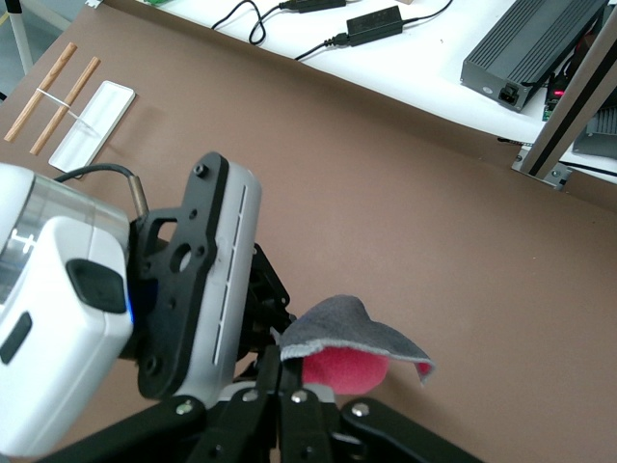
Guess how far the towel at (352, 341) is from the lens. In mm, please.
Approximately 176 millimeters.
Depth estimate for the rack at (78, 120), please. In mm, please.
It's 891 millimeters away.
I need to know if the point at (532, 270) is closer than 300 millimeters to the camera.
no
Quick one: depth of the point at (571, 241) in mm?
Roughly 555 millimeters.
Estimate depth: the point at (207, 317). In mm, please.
179 millimeters or so.
